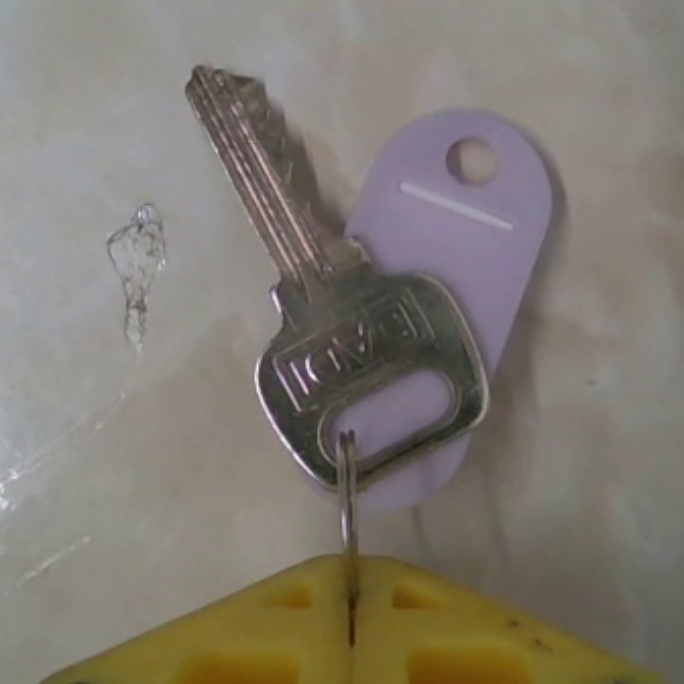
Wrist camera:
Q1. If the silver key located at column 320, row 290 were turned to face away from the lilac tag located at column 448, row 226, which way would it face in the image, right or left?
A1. Left

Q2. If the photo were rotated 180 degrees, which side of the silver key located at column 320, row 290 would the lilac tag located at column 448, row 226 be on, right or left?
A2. Left

